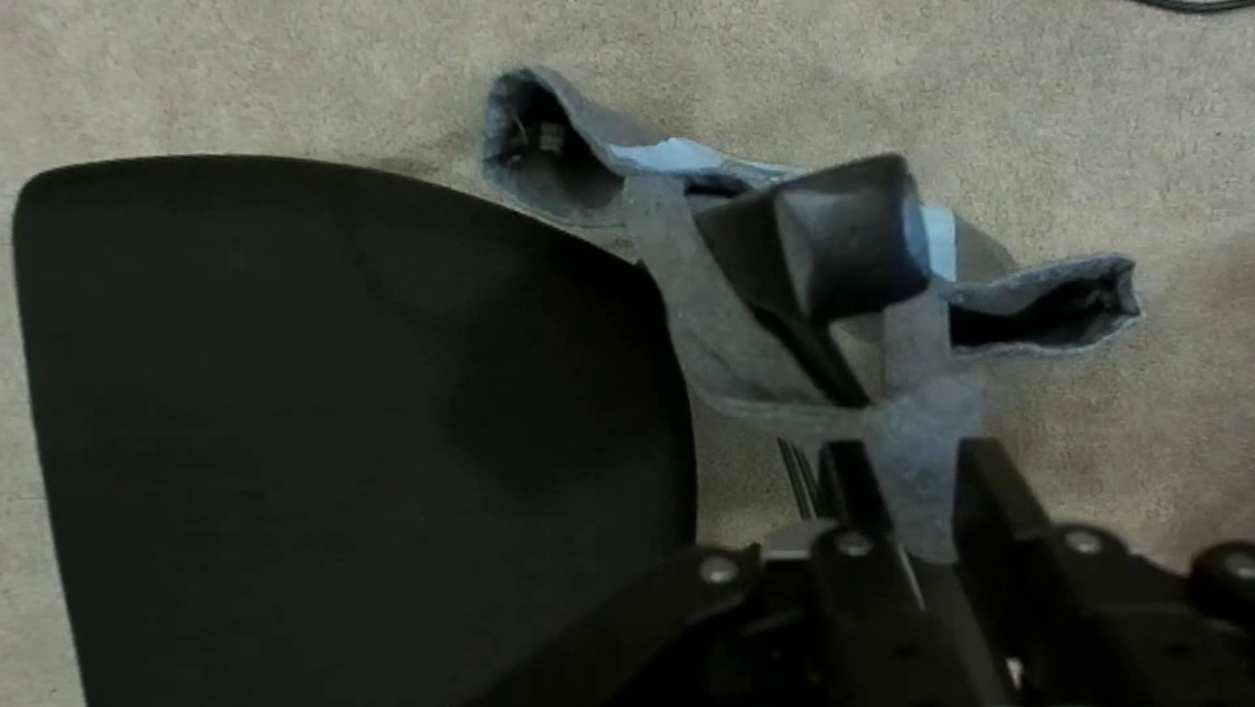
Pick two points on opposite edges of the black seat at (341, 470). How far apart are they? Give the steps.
True size ≈ 42.1 cm
Edge pixels: (50, 509), (688, 425)
Apparent size = √((688 − 50)² + (509 − 425)²) = 644 px
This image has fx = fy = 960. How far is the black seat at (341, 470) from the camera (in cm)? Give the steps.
Depth = focal length × true size / apparent size = 960 × 42.1 / 644 = 62.8 cm
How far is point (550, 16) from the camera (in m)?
0.99
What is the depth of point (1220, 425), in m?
1.06
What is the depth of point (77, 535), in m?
0.63
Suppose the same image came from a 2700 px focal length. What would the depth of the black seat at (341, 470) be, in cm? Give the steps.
Depth = focal length × true size / apparent size = 2700 × 42.1 / 644 = 176.5 cm
